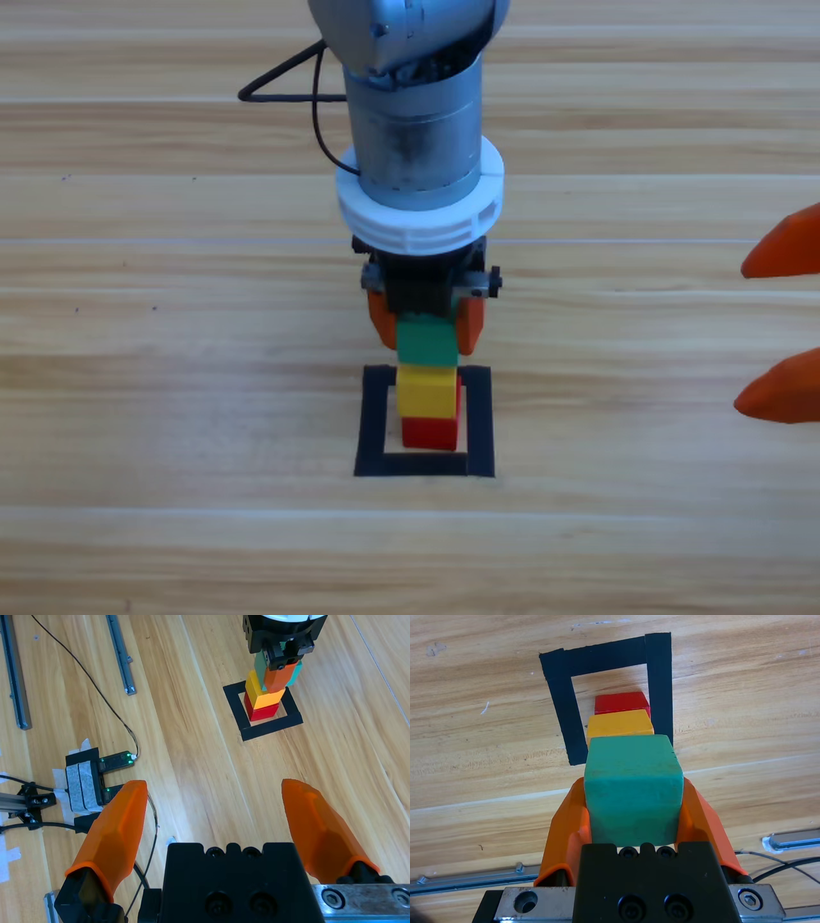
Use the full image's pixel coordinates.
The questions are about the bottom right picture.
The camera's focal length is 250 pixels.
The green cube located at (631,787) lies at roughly 104 millimeters from the camera.
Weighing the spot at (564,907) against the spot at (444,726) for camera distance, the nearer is the spot at (564,907).
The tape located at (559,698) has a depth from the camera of 214 millimeters.
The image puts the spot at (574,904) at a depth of 64 millimeters.
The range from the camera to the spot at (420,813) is 278 millimeters.
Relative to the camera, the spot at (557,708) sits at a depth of 219 millimeters.
